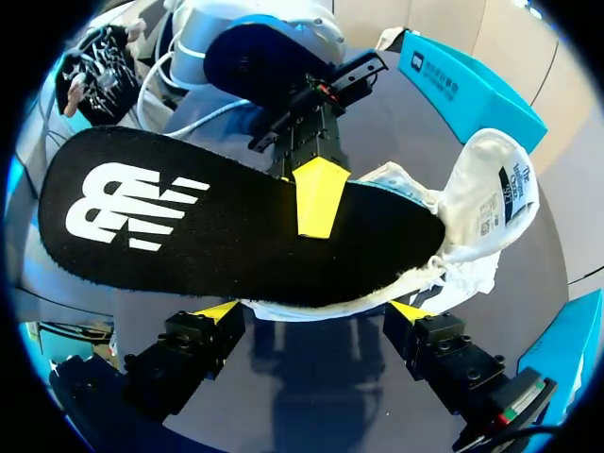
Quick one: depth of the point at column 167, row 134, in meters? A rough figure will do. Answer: 0.31m.
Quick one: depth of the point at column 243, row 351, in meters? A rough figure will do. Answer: 0.17m.
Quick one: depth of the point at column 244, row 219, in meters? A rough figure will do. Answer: 0.08m.
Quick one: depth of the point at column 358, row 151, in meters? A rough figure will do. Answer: 0.27m.
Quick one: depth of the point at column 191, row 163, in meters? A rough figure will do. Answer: 0.06m.
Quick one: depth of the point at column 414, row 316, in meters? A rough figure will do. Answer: 0.09m.
